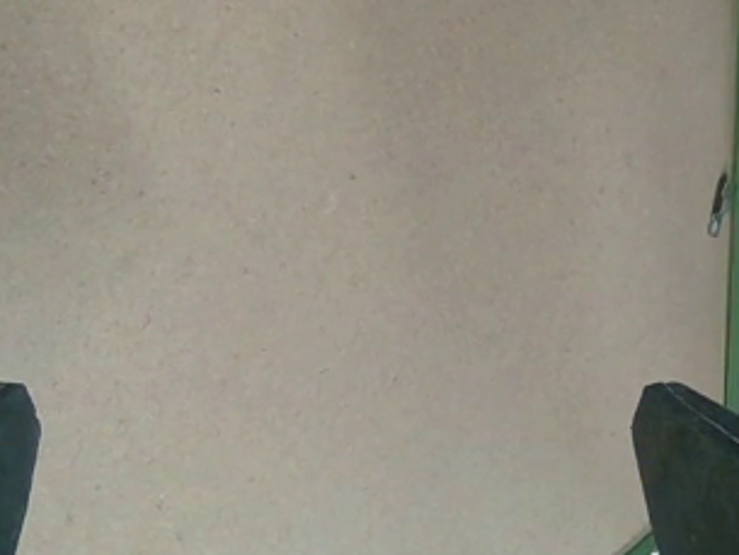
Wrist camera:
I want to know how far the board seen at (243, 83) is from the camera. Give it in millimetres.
The board seen at (243, 83) sits about 237 mm away.
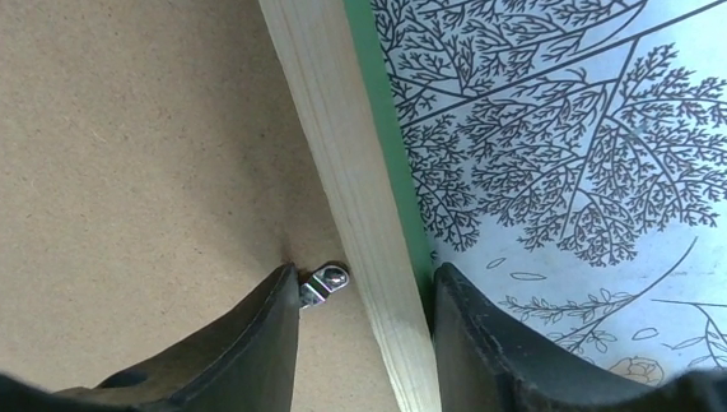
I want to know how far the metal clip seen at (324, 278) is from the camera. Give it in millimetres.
The metal clip seen at (324, 278) sits about 161 mm away.
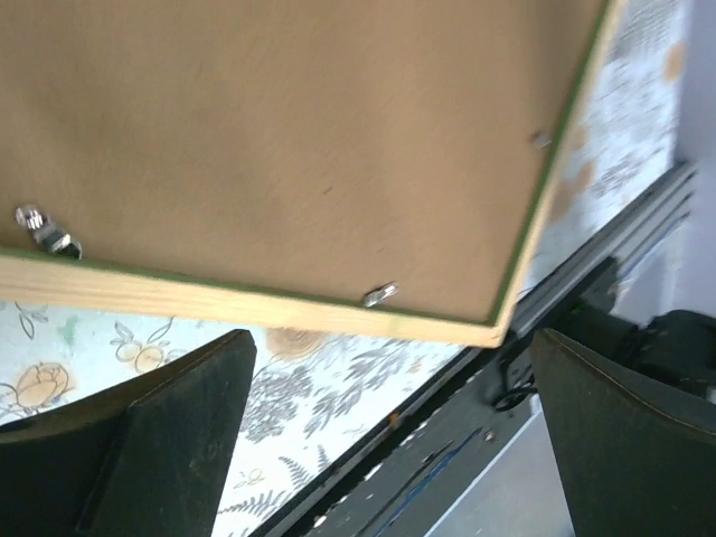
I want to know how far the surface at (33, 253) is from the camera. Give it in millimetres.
The surface at (33, 253) sits about 174 mm away.
